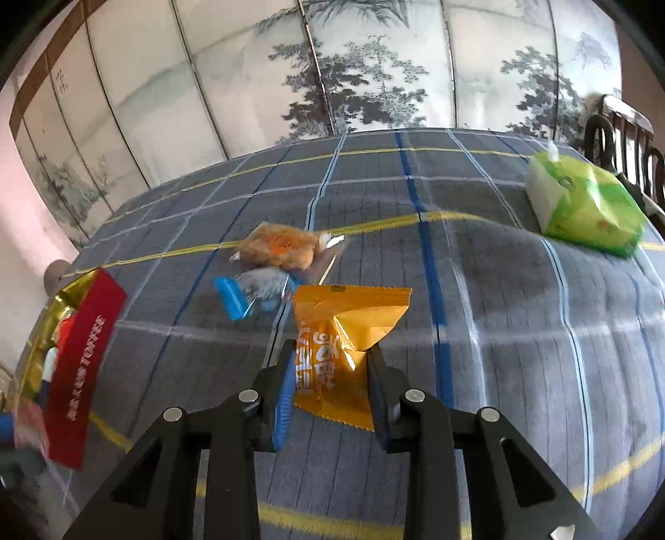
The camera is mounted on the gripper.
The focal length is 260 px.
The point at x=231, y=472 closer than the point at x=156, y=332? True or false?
True.
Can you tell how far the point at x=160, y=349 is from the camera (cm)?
17.8 centimetres.
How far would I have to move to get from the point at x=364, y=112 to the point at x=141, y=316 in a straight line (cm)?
91.8 centimetres.
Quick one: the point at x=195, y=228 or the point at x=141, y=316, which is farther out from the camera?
The point at x=195, y=228.
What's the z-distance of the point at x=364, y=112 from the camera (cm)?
77.3 centimetres.
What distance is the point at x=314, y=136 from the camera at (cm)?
85.9 centimetres.
